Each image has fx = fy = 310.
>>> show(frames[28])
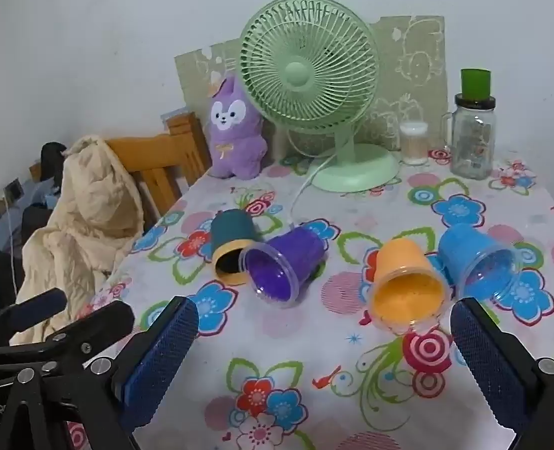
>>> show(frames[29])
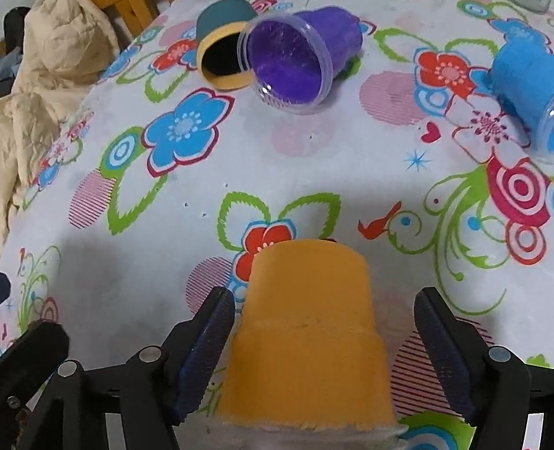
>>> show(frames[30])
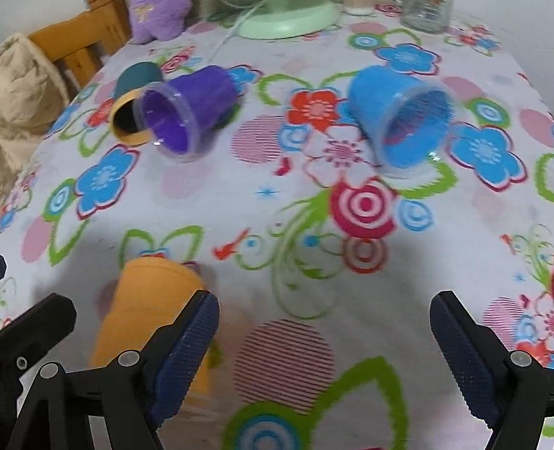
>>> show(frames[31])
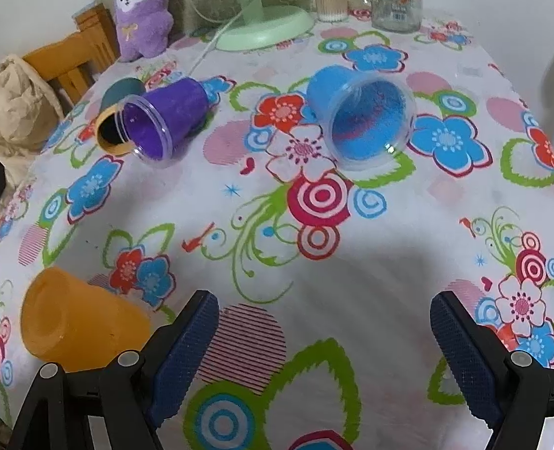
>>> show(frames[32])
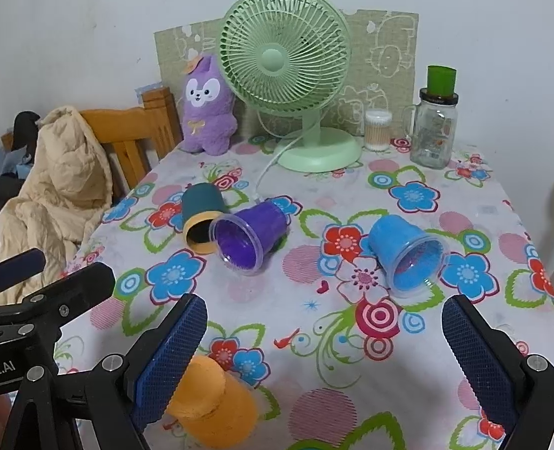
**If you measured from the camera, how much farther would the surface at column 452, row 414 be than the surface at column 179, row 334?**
About 10.9 cm.

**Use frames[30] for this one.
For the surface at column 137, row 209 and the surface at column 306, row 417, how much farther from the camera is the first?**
About 10.4 cm.

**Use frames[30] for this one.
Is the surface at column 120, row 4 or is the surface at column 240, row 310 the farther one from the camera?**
The surface at column 120, row 4.

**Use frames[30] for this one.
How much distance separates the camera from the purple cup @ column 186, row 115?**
About 22.5 cm.

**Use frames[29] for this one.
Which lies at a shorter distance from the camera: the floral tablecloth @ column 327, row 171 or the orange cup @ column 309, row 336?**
The orange cup.

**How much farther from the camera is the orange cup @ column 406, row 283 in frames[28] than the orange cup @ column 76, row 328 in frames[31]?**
15.8 cm.

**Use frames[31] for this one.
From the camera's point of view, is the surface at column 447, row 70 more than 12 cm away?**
Yep.

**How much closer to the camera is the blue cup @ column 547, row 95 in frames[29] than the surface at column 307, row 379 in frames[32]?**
14.4 cm.

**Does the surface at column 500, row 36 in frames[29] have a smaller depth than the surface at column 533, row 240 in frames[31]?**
Nope.

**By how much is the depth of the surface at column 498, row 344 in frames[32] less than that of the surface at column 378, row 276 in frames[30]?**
11.8 cm.

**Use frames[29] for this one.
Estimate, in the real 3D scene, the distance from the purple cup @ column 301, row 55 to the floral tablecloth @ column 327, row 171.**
About 12.1 cm.

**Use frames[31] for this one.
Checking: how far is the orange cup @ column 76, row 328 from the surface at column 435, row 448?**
About 19.8 cm.

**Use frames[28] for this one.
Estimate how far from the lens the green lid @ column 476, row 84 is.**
About 37.2 cm.

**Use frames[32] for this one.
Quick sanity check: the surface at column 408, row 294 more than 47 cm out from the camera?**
Nope.

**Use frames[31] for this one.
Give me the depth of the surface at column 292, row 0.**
About 48.2 cm.

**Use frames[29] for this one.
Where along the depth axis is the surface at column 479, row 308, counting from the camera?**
About 13.2 cm.

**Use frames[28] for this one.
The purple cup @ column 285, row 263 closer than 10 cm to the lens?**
Nope.

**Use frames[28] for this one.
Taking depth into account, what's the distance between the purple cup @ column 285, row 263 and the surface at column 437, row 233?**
About 21.4 cm.

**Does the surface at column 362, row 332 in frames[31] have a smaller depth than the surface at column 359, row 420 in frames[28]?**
Yep.

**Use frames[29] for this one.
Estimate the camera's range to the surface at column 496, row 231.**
About 14.6 cm.

